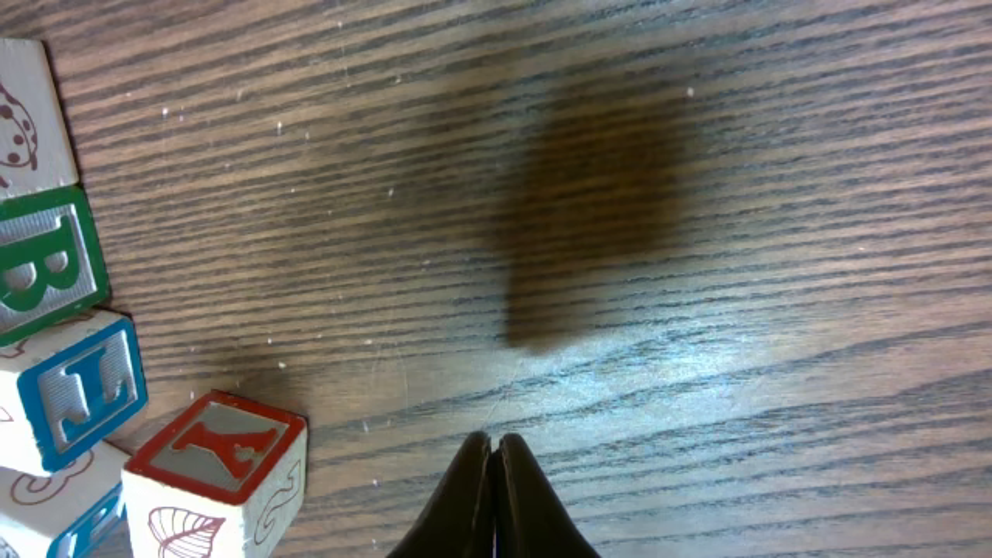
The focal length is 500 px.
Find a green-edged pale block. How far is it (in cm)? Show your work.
Pixel: (53, 272)
Edge pixels: (24, 195), (56, 322)
Apparent size = √((56 - 24)² + (322 - 195)²) = 131 px
Physical size ≈ 3.0 cm
Distance = focal length × physical size / apparent size = 500 × 3.0 / 131 = 11.5 cm
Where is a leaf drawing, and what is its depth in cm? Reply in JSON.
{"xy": [183, 529], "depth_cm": 11.2}
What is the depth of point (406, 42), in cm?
9.3
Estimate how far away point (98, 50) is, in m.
0.105
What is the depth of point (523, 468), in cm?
7.7
